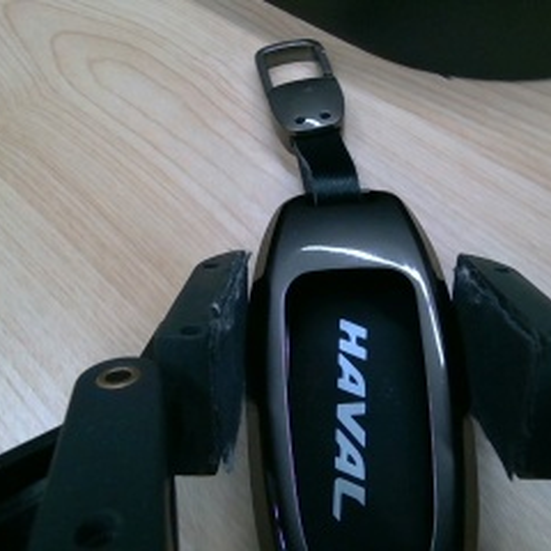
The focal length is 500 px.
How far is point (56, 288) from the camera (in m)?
0.122
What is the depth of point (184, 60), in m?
0.158
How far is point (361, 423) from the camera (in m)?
0.080
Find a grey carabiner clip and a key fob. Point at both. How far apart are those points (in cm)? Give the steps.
Grey carabiner clip: pixel (308, 97), depth ≈ 12.9 cm
Key fob: pixel (354, 407), depth ≈ 8.1 cm
Difference in the image plane ≈ 6.8 cm
Depth difference = 12.9 - 8.1 = 4.8 cm
Straight-line distance = √(difference in the image plane² + depth difference²) = √(6.8² + 4.8²) = 8.3 cm
